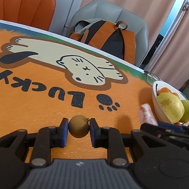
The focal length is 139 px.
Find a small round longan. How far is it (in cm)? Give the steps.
Pixel: (79, 126)
Endpoints: (79, 114), (79, 138)
Size in pixels = 138 - 114 = 24 px
True size: about 2.5 cm
Distance from the camera = focal length * true size / size in pixels = 139 * 2.5 / 24 = 14.5 cm
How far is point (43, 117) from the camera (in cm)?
20.0
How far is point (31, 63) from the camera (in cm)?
28.2
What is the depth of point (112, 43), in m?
0.654
